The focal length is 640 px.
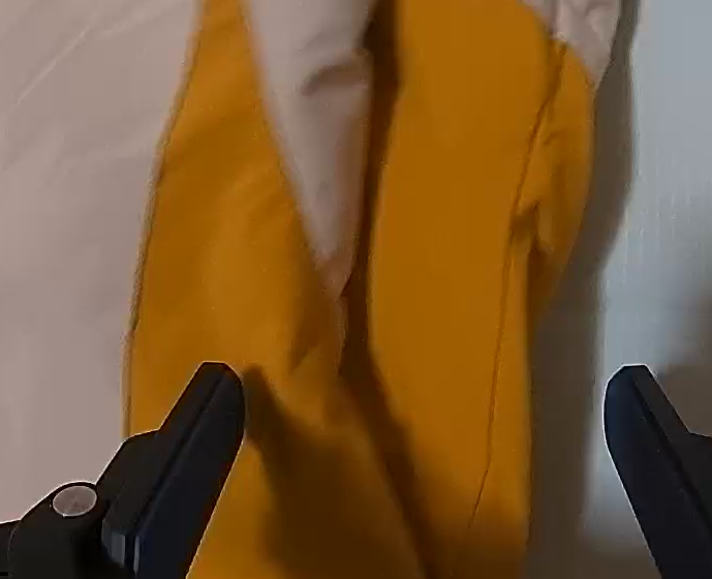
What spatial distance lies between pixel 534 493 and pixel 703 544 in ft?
0.213

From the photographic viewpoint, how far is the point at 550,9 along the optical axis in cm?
12.2

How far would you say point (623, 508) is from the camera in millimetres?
122

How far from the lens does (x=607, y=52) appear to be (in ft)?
0.391

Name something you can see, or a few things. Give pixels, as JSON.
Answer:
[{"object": "garment", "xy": [54, 0]}, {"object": "orange panel", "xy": [418, 225]}]

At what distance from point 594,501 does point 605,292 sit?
0.046 m

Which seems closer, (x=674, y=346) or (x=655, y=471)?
(x=655, y=471)

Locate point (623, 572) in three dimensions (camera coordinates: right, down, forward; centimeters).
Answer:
(5.6, 6.4, 12.2)

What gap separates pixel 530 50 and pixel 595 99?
0.71 inches

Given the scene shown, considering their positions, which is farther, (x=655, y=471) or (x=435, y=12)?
(x=435, y=12)

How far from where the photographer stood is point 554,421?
130 millimetres

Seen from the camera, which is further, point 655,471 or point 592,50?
point 592,50

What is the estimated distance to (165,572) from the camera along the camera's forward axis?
7.7 cm

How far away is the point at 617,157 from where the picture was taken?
0.124 meters

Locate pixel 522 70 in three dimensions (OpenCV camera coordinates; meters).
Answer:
(0.034, -0.045, 0.123)

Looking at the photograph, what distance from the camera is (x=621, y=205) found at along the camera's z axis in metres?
0.124

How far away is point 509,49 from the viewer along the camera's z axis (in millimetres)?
124
